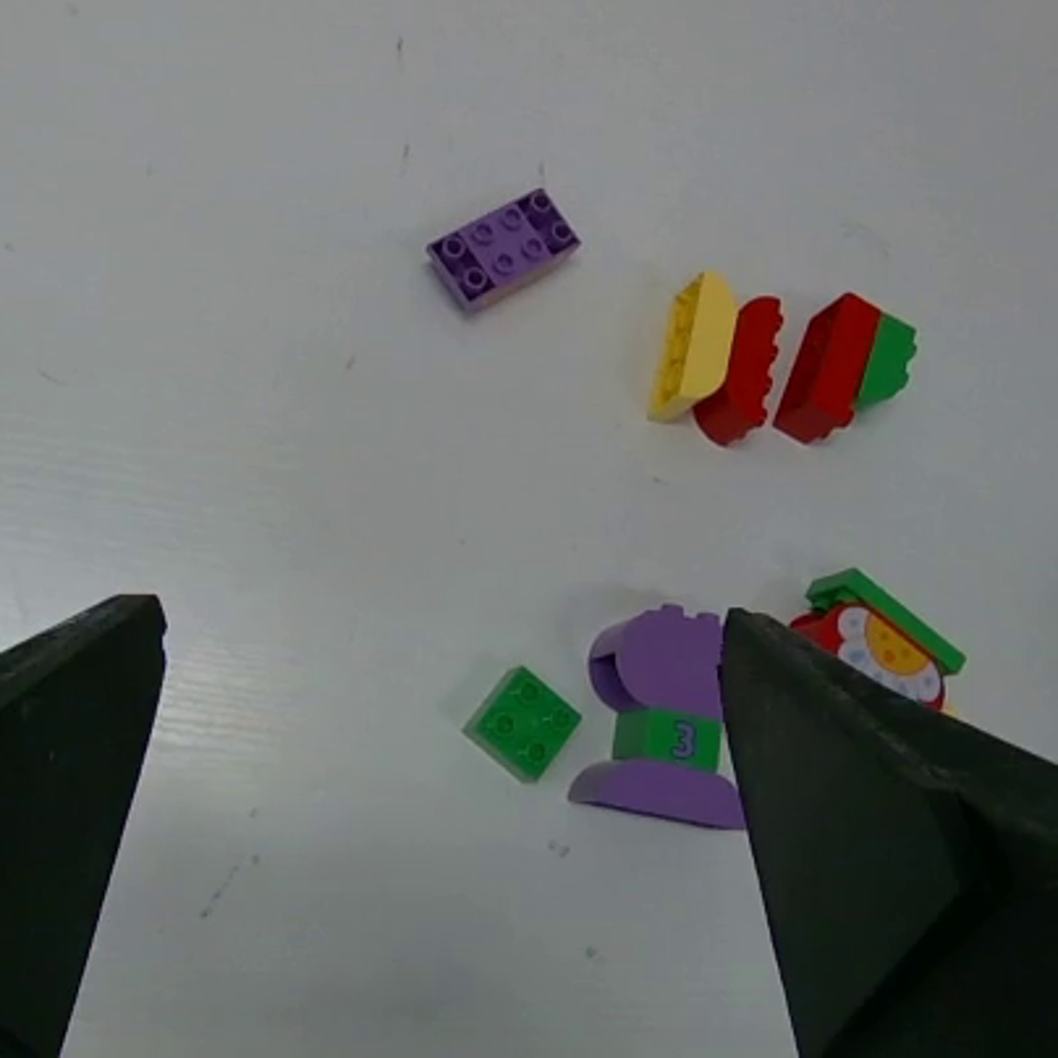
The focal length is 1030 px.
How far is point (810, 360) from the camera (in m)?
0.468
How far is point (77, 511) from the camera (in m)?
0.385
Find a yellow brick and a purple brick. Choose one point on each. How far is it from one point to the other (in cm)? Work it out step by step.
Yellow brick: at (705, 307), depth ≈ 44.3 cm
Purple brick: at (509, 247), depth ≈ 43.9 cm
Difference across the image ≈ 8.8 cm
Depth difference = 44.3 - 43.9 = 0.4 cm
Straight-line distance = √(difference across the image² + depth difference²) = √(8.8² + 0.4²) = 8.8 cm
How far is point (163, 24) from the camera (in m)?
0.444
